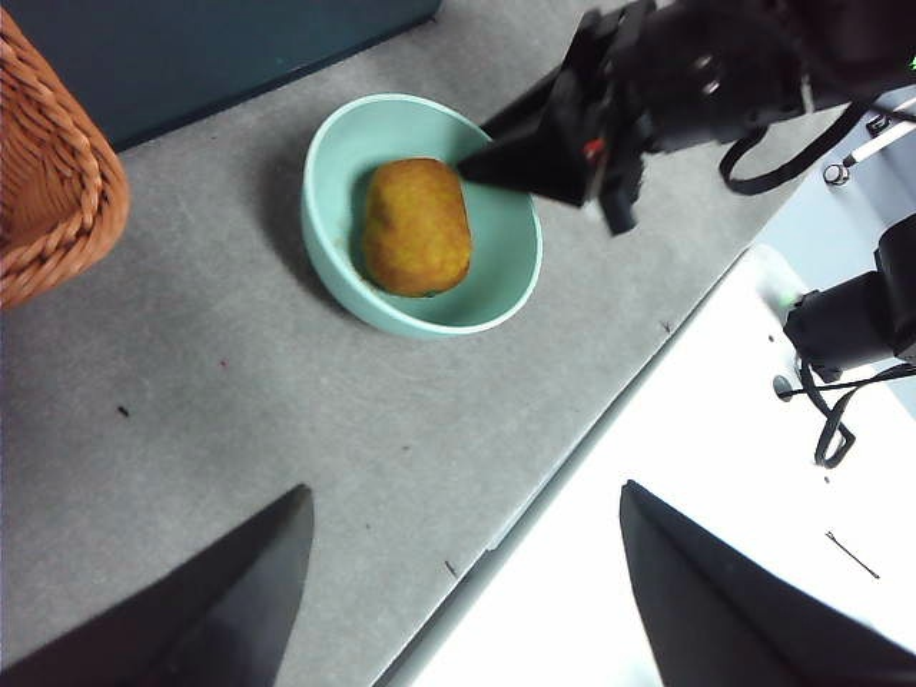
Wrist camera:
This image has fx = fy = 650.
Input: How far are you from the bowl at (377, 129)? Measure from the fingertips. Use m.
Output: 0.245 m.
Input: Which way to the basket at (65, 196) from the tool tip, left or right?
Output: Left.
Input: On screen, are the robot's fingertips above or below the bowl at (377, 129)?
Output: Below.
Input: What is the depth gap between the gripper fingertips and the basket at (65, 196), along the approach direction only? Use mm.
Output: 124 mm.
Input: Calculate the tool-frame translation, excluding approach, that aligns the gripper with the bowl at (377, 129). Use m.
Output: 0.046 m to the left; 0.058 m up.
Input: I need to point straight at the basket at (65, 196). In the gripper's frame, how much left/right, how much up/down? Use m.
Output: 0.140 m to the left; 0.040 m up.
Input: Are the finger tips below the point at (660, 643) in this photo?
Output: No.
